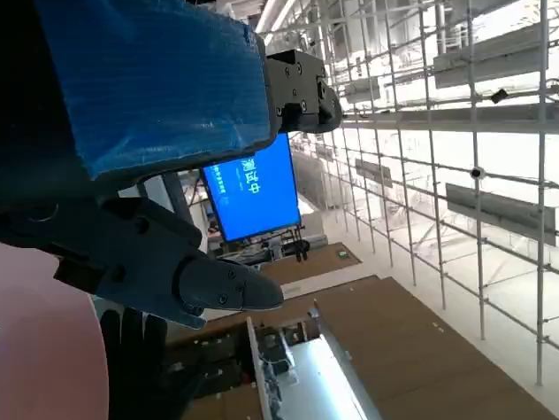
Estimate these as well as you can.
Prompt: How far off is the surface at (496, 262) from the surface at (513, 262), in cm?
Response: About 18.0 centimeters.

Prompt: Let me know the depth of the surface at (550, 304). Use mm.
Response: Somewhere near 2523 millimeters.

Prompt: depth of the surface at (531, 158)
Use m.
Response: 2.445 meters.

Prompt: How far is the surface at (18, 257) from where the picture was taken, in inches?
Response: That's 9.8 inches.

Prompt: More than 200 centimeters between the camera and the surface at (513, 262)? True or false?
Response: True.

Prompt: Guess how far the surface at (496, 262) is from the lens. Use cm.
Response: The depth is 302.2 centimeters.

